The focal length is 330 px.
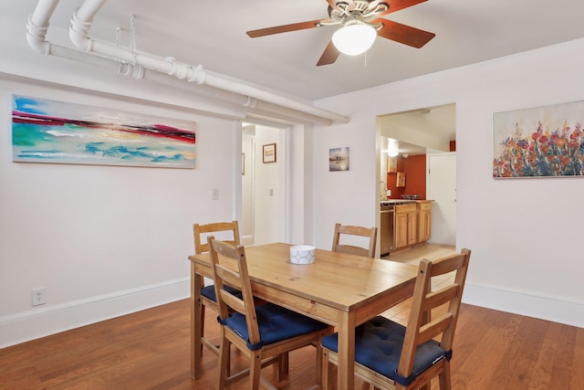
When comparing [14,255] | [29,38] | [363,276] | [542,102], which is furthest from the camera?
[542,102]

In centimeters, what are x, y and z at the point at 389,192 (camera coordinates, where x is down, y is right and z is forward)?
(-6, 219, 732)

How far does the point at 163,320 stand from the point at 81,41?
2.19 metres

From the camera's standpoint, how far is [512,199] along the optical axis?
3033 millimetres

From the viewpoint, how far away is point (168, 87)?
3027 millimetres

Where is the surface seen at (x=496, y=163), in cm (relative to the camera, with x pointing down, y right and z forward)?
(-30, 195, 310)

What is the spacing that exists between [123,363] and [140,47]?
2.44 meters

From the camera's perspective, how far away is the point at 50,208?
2561 mm

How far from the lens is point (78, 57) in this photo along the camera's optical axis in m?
2.22

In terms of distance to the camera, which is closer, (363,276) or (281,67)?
(363,276)

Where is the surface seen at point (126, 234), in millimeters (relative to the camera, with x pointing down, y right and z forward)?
(360, -1519, 2986)

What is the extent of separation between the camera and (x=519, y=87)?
2.99 metres

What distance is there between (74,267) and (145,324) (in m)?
0.75

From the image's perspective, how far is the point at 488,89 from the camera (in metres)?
3.16

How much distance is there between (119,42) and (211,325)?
7.87ft

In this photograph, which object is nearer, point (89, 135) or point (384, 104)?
point (89, 135)

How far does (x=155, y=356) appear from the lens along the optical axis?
220cm

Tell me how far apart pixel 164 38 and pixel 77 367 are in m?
2.43

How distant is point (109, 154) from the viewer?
112 inches

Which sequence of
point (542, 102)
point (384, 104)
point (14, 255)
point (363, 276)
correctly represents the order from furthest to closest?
point (384, 104)
point (542, 102)
point (14, 255)
point (363, 276)

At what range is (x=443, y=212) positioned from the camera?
256 inches

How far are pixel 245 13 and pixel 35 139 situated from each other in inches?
71.9
